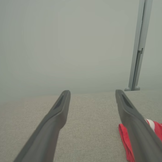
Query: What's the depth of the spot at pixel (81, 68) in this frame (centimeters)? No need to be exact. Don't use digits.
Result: Sixty-nine centimetres
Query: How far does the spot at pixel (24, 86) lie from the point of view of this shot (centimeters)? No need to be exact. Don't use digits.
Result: Seventy-two centimetres
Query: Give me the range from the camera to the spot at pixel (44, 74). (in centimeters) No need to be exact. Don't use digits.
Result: Seventy centimetres
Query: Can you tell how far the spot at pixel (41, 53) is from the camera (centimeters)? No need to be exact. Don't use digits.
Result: Sixty-five centimetres
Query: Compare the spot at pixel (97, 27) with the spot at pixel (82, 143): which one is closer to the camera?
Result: The spot at pixel (82, 143)
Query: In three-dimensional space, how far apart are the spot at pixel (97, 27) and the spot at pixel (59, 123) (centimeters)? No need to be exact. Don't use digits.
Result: Sixty-three centimetres
